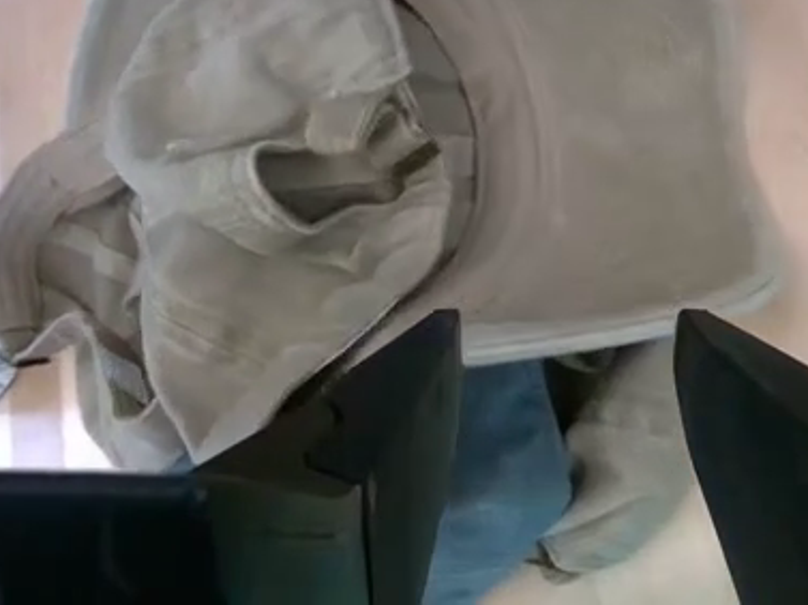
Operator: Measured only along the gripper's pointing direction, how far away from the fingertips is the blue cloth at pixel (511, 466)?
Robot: 9.7 cm
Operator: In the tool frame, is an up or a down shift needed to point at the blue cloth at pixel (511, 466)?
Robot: down
